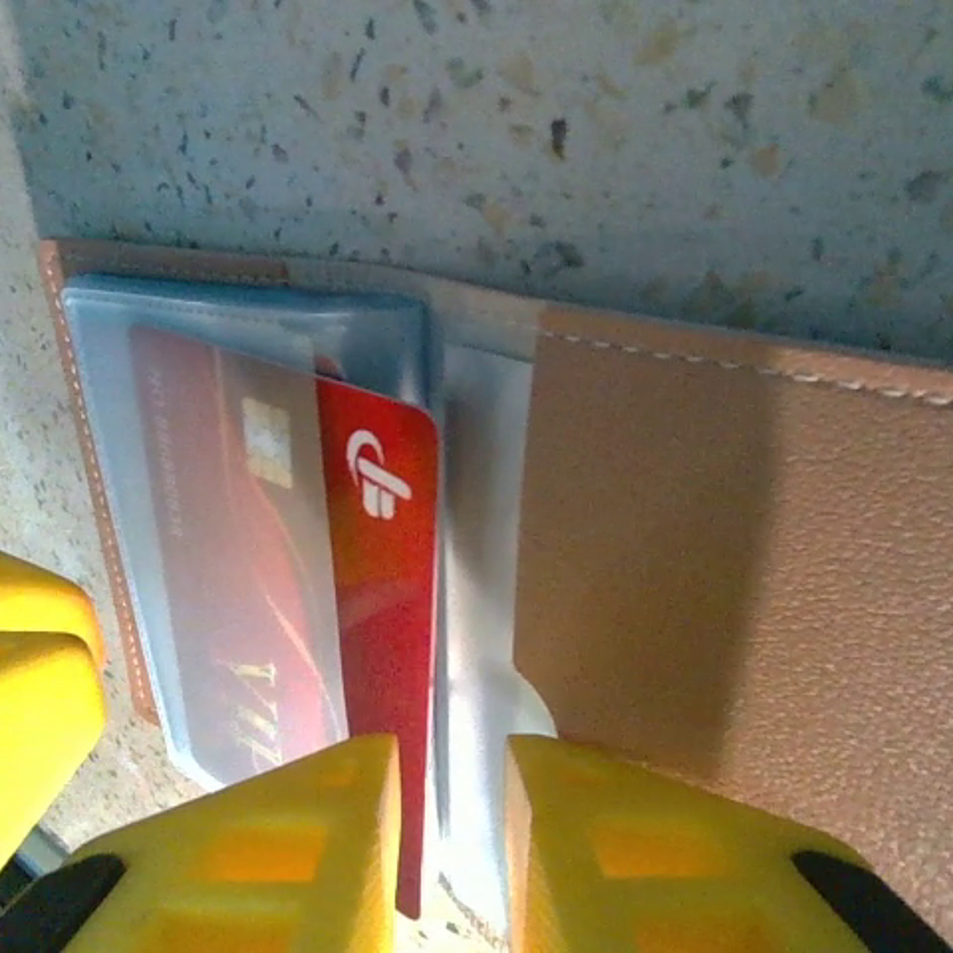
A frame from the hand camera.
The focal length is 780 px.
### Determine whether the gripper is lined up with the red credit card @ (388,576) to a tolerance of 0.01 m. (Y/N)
N

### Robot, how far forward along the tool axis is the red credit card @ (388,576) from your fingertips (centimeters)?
1.1

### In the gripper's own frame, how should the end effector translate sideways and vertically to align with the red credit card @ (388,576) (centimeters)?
left: 0.8 / up: 2.1

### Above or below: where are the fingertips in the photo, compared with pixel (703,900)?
above

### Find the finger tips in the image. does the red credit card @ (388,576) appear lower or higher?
higher

